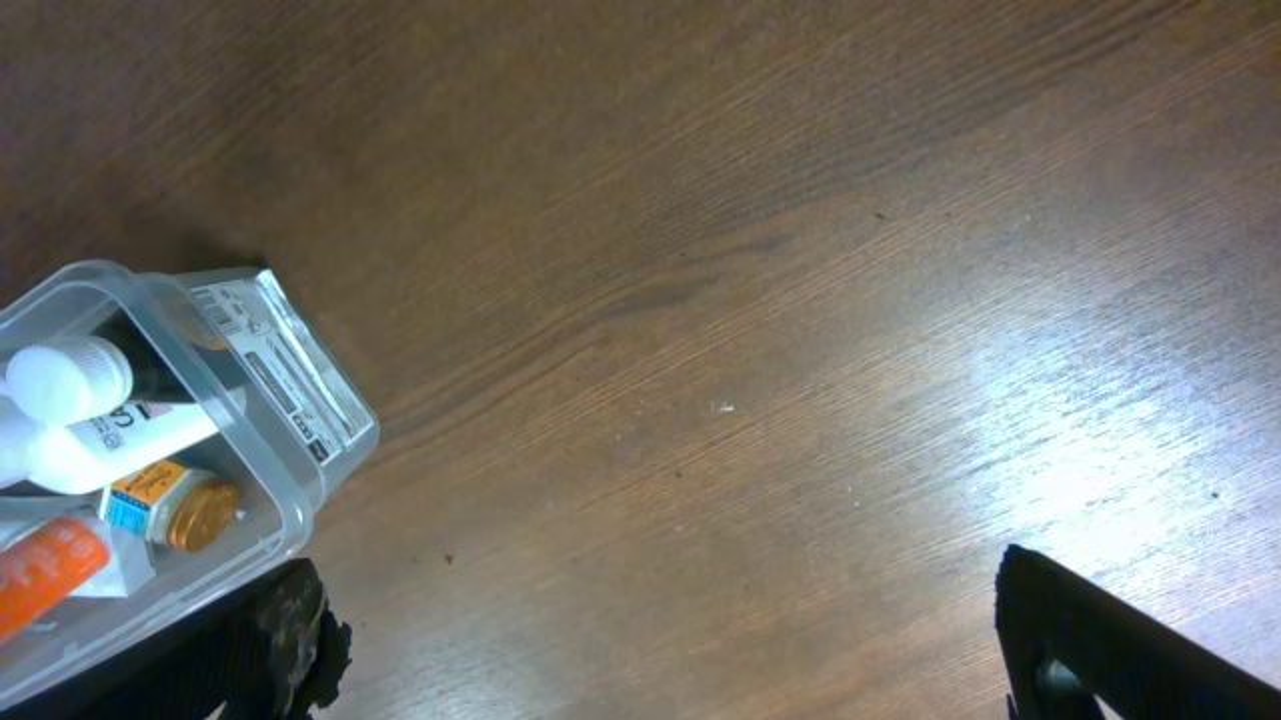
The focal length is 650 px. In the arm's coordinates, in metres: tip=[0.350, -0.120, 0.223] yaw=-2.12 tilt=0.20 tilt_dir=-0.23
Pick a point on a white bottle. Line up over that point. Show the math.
White bottle: pixel (73, 459)
Where the gripper would land: (667, 315)
Offset right in the picture ≈ -0.228 m
Offset up in the picture ≈ -0.042 m
Picture right, in the arm's axes = (cos(yaw), sin(yaw)) = (cos(-2.12), sin(-2.12)) = (-0.522, -0.853)
Picture up, in the arm's axes = (-sin(yaw), cos(yaw)) = (0.853, -0.522)
Move = offset right · picture right + offset up · picture up = -0.228 · (-0.522, -0.853) + (-0.042) · (0.853, -0.522) = (0.083, 0.216) m
New position = tip + move = (0.350, -0.120) + (0.083, 0.216) = (0.433, 0.096) m
Length of the move = √(0.083² + 0.216²) = 0.231 m
Already lined up (within 0.02 m)? 0.231 ≥ 0.02, so no
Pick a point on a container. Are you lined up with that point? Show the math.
Container: pixel (229, 337)
Where the gripper would land: (667, 315)
Offset right in the picture ≈ -0.180 m
Offset up in the picture ≈ 0.000 m
Picture right, in the arm's axes = (cos(yaw), sin(yaw)) = (cos(-2.12), sin(-2.12)) = (-0.522, -0.853)
Picture up, in the arm's axes = (-sin(yaw), cos(yaw)) = (0.853, -0.522)
Move = offset right · picture right + offset up · picture up = -0.180 · (-0.522, -0.853) + 0.000 · (0.853, -0.522) = (0.094, 0.154) m
New position = tip + move = (0.350, -0.120) + (0.094, 0.154) = (0.444, 0.034) m
Length of the move = √(0.094² + 0.154²) = 0.180 m
Lined up (within 0.02 m)? 0.180 ≥ 0.02, so no
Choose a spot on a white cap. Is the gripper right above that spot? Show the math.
White cap: pixel (69, 377)
Where the gripper would land: (667, 315)
Offset right in the picture ≈ -0.205 m
Offset up in the picture ≈ -0.004 m
Picture right, in the arm's axes = (cos(yaw), sin(yaw)) = (cos(-2.12), sin(-2.12)) = (-0.522, -0.853)
Picture up, in the arm's axes = (-sin(yaw), cos(yaw)) = (0.853, -0.522)
Move = offset right · picture right + offset up · picture up = -0.205 · (-0.522, -0.853) + (-0.004) · (0.853, -0.522) = (0.104, 0.177) m
New position = tip + move = (0.350, -0.120) + (0.104, 0.177) = (0.454, 0.057) m
Length of the move = √(0.104² + 0.177²) = 0.205 m
Lined up (within 0.02 m)? 0.205 ≥ 0.02, so no
